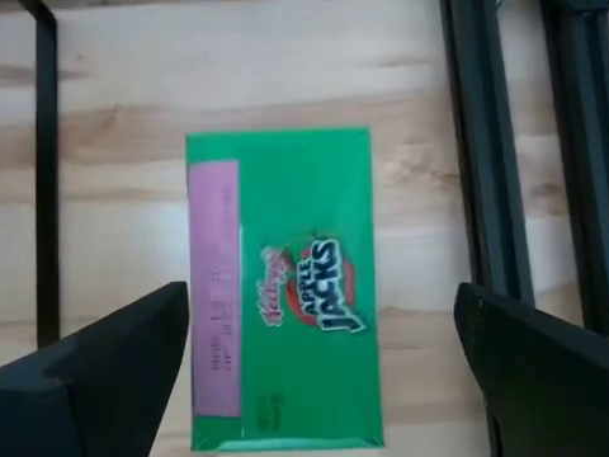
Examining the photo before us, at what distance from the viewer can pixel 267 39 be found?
22.2 cm

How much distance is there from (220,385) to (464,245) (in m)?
0.17

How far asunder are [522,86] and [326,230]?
191 mm

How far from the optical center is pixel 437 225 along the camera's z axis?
0.706 feet

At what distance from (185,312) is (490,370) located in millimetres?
70

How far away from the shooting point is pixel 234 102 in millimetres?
218

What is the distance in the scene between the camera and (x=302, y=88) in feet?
0.72

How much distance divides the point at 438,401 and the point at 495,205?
0.10 m

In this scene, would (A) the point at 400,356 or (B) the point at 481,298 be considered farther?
(A) the point at 400,356

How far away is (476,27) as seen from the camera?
0.21 metres

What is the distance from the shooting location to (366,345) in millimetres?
88

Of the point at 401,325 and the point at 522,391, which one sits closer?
the point at 522,391

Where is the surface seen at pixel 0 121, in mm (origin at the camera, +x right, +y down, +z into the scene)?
(-163, -58, 211)

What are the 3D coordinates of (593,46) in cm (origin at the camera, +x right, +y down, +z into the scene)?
(14.6, -9.2, 21.2)

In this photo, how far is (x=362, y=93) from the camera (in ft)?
0.73

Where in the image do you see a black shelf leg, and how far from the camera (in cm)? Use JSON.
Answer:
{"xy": [43, 165], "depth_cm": 20.9}

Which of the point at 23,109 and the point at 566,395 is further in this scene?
the point at 23,109

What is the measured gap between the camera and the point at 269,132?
9.4 centimetres
